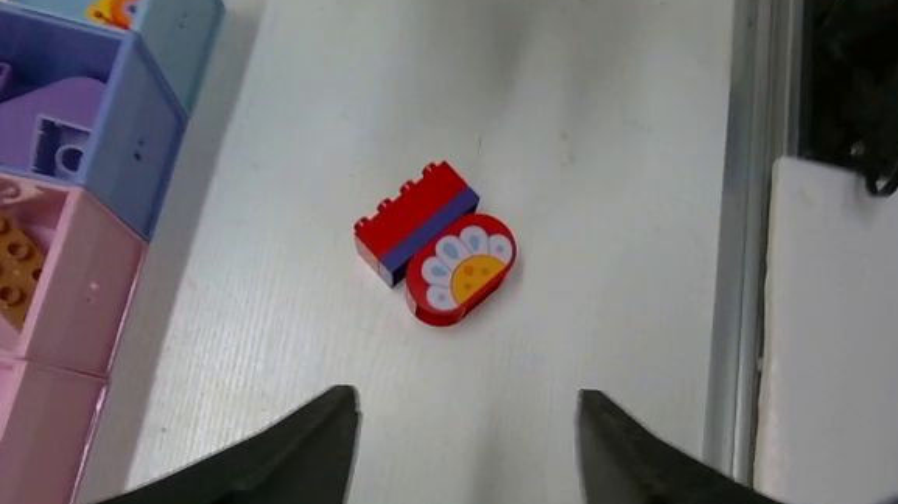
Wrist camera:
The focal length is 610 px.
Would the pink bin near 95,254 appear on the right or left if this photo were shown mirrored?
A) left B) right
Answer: B
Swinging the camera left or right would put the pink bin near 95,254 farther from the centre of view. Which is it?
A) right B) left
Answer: A
